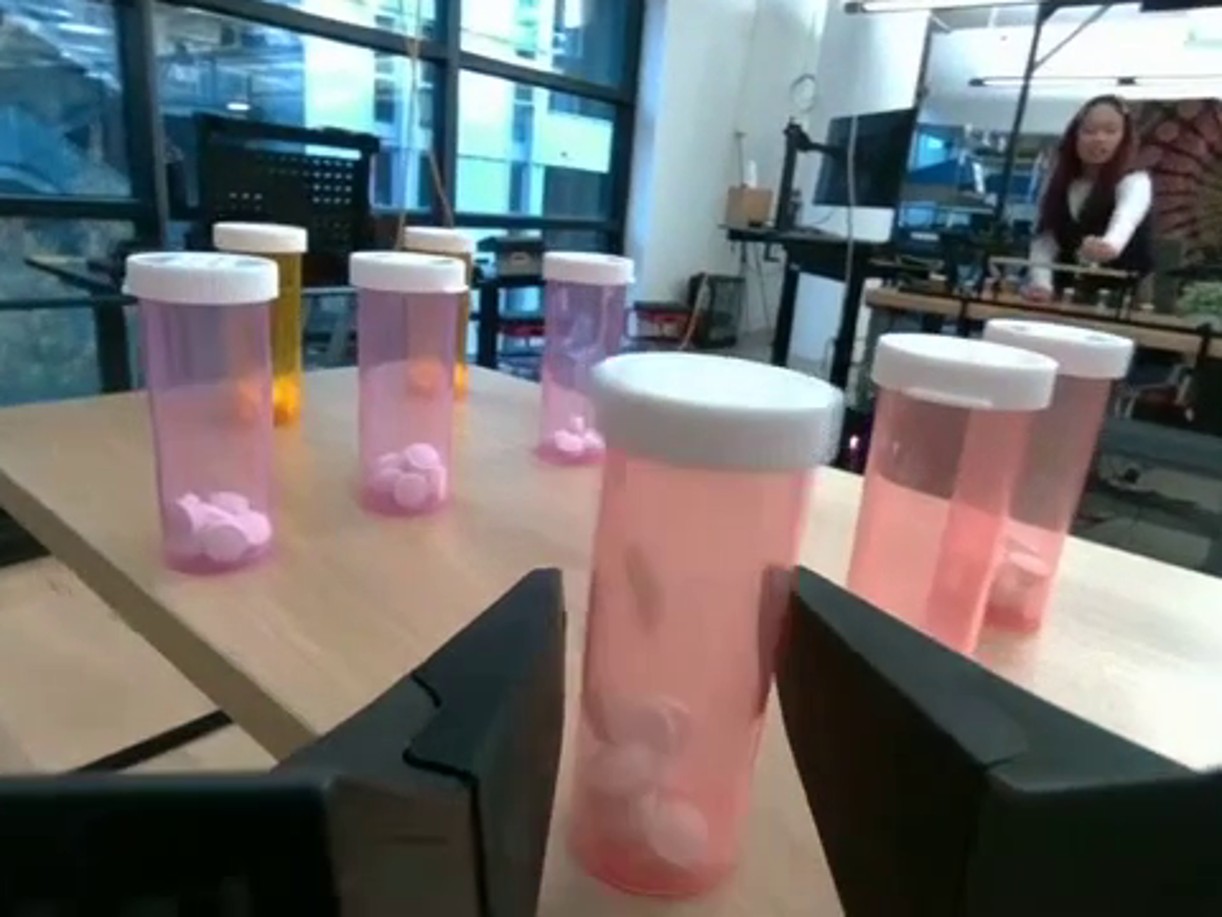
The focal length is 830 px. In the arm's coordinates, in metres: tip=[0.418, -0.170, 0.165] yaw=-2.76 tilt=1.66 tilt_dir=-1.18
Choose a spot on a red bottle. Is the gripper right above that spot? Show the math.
Red bottle: pixel (701, 612)
Where the gripper would land: (661, 795)
Error right in the image ~ 0.000 m
Error up in the image ~ -0.022 m (as if seen from straight overhead; perspective puts the point's pixel above the landing spot)
Image right, in the arm's axes = (cos(yaw), sin(yaw)) = (cos(-2.76), sin(-2.76)) = (-0.928, -0.372)
Image up, in the arm's axes = (-sin(yaw), cos(yaw)) = (0.372, -0.928)
Move = error right * image right + error up * image up = 0.000 * (-0.928, -0.372) + (-0.022) * (0.372, -0.928) = (-0.008, 0.020) m
Goal = tip + move = (0.418, -0.170) + (-0.008, 0.020) = (0.410, -0.150) m
Distance to move = sqrt((-0.008)**2 + 0.020**2) = 0.022 m
Lined up (within 0.02 m)? 0.022 >= 0.02, so no
